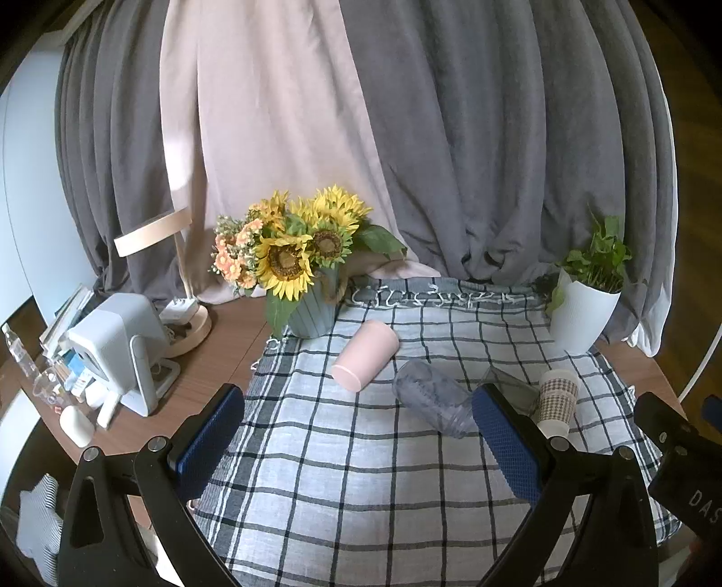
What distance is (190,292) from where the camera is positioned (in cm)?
63.4

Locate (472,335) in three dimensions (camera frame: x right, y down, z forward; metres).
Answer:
(0.225, 0.056, 0.511)

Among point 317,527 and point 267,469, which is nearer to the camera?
point 317,527

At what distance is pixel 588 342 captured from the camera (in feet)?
1.328

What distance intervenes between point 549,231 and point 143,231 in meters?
0.838

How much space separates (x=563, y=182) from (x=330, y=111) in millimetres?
486

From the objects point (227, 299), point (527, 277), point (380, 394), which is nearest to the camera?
point (380, 394)

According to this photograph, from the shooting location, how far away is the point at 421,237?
62.2cm

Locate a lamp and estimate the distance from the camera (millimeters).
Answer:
(155,232), 384 millimeters

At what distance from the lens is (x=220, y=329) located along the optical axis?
0.589 m

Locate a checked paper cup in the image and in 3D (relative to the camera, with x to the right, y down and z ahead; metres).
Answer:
[558,401], at (0.277, 0.130, 0.293)

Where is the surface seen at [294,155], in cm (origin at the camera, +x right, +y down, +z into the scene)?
(-12.8, -30.5, 49.1)

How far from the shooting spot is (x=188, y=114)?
42.4cm

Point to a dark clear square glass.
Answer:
(511, 388)

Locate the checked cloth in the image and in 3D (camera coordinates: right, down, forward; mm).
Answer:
(361, 474), at (4, 211, 304)

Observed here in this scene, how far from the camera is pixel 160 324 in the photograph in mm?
401

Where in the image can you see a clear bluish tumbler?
(434, 404)

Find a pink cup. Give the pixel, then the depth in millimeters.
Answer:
(366, 355), 413 millimeters

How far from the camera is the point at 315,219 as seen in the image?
15.47 inches

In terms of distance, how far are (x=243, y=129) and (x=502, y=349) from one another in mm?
656

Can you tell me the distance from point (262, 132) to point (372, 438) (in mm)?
568

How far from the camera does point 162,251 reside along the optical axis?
678 millimetres
